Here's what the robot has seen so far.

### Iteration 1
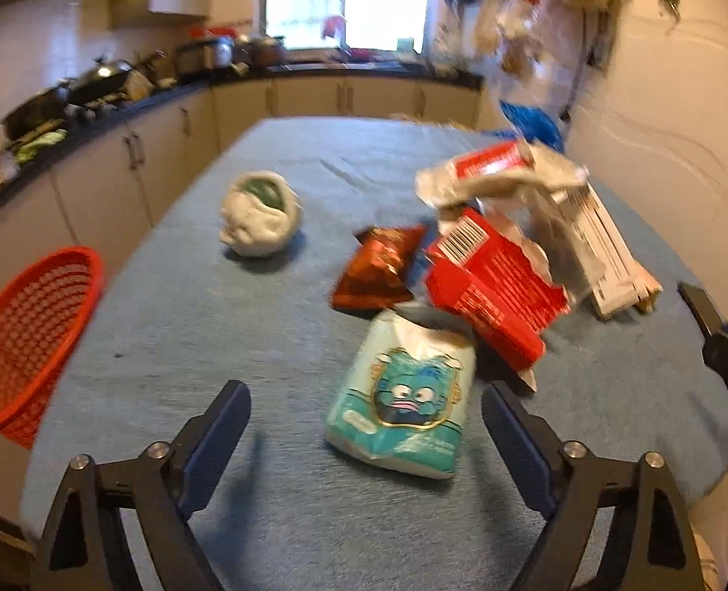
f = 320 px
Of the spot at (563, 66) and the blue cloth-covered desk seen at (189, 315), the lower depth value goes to the blue cloth-covered desk seen at (189, 315).
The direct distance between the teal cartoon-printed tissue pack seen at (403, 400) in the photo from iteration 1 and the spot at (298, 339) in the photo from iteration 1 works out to 0.070 m.

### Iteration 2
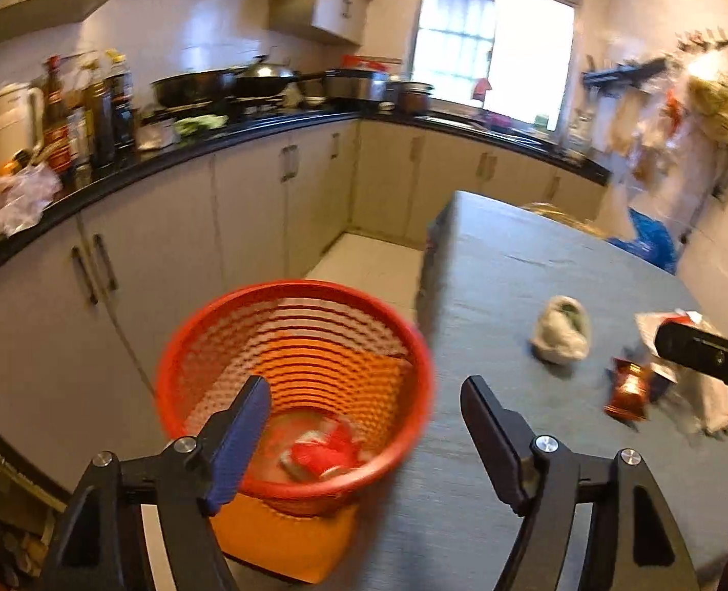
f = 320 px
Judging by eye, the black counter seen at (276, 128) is 0.883 m from the camera.
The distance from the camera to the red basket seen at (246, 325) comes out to 0.286 m.

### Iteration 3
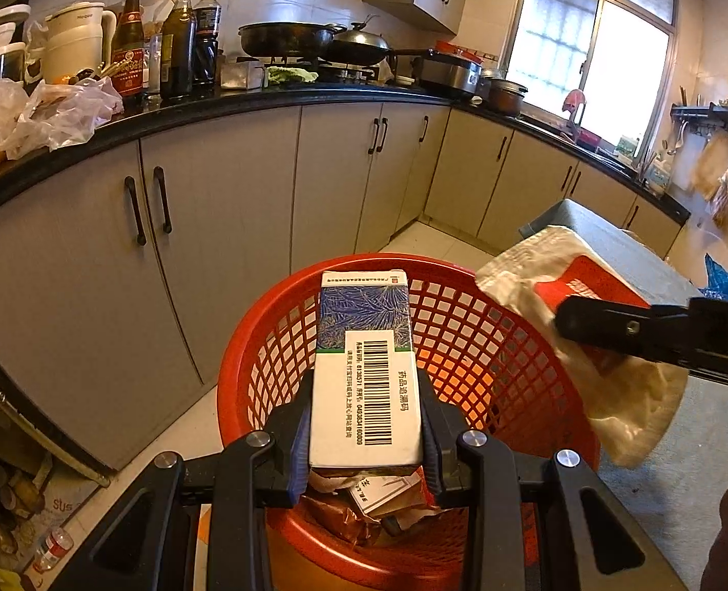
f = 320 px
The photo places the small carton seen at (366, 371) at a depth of 0.101 m.
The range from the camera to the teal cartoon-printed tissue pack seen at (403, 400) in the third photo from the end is 0.124 m.
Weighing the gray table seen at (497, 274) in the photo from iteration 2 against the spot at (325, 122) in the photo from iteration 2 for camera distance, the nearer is the gray table seen at (497, 274) in the photo from iteration 2.
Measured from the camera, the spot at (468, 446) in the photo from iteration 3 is 0.073 m away.
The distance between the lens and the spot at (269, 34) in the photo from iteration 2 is 1.239 m.
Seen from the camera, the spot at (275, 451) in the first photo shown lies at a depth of 0.120 m.
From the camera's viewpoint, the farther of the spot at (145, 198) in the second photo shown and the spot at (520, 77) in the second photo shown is the spot at (520, 77) in the second photo shown.
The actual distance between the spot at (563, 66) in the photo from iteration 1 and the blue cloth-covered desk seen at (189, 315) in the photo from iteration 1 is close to 1.054 m.
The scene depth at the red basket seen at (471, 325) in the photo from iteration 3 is 0.228 m.
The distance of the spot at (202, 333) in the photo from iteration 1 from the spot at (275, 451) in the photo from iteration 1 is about 0.083 m.
